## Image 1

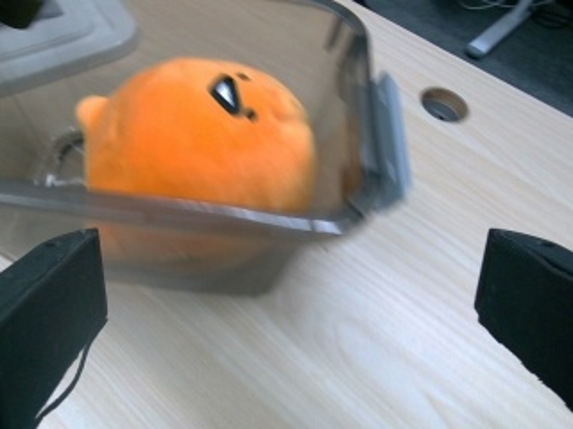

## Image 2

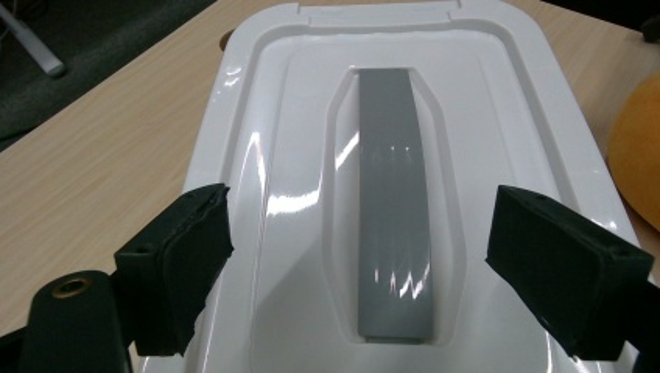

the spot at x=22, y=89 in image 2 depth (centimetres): 131
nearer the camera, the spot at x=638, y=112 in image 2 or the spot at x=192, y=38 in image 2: spot at x=638, y=112 in image 2
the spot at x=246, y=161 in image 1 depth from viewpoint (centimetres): 19
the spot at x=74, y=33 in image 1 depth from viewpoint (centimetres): 36
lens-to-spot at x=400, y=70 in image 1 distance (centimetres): 42
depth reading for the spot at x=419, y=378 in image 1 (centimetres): 26
